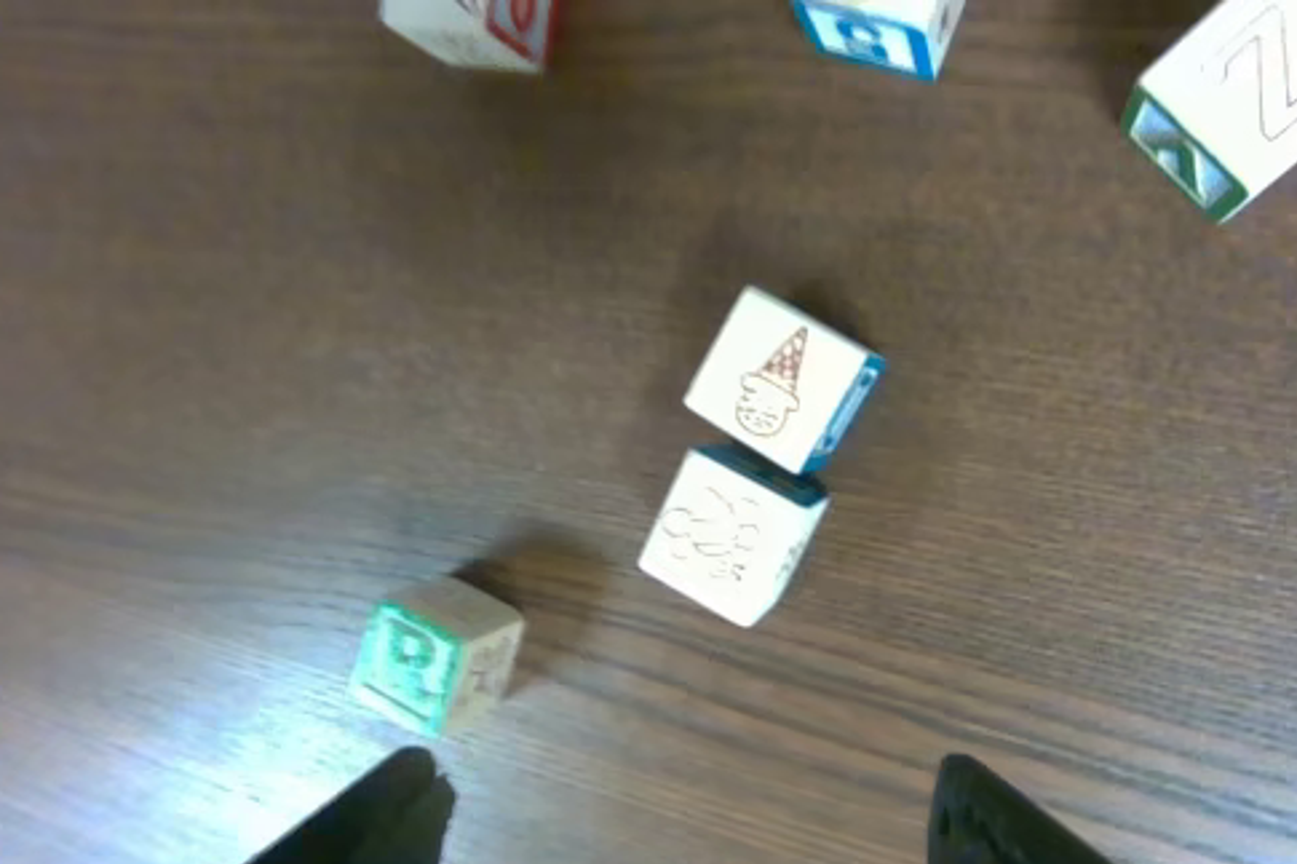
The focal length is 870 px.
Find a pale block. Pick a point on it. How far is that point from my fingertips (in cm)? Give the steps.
Where the fingertips would meet: at (677, 797), depth ≈ 9.5 cm
Pale block: at (784, 378), depth ≈ 18.5 cm
Forward = object depth - fingertip depth = 18.5 - 9.5 = 9.0 cm
Right of the fingertips ≈ 2.3 cm
Down from the fingertips ≈ -5.6 cm
Distance = √(forward² + right² + down²) = √(9.0² + 2.3² + (-5.6)²) = 10.8 cm
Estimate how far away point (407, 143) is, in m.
0.250
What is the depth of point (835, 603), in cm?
21.6
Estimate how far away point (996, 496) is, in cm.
20.1
